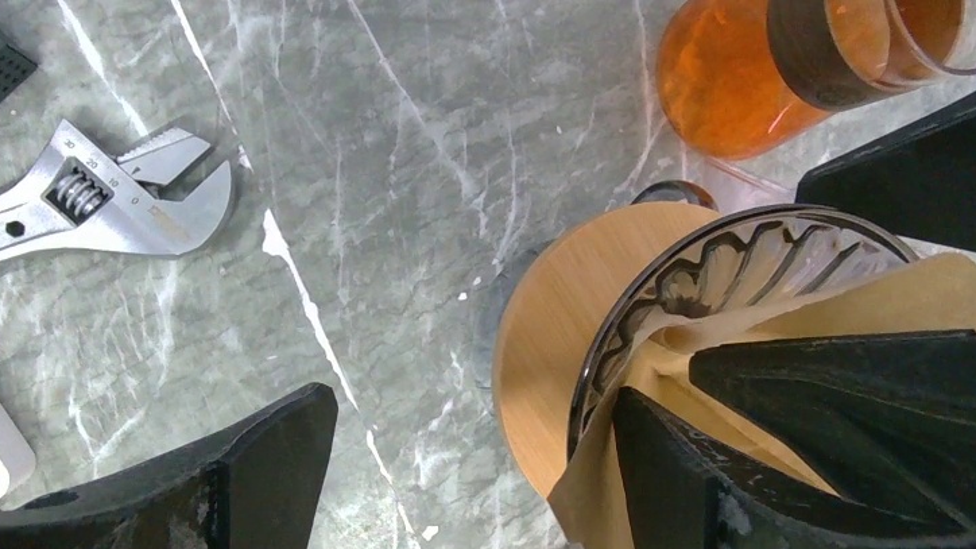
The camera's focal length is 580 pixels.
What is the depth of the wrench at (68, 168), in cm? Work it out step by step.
Real size ≈ 4.9 cm
Endpoints: (61, 122), (81, 248)
Size in pixels = √((81 − 61)² + (248 − 122)²) = 128 px
Distance = focal length × real size ÷ size in pixels = 580 × 4.9 ÷ 128 = 22.2 cm
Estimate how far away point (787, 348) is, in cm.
12.0
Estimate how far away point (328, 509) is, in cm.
28.4
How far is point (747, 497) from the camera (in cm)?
7.8
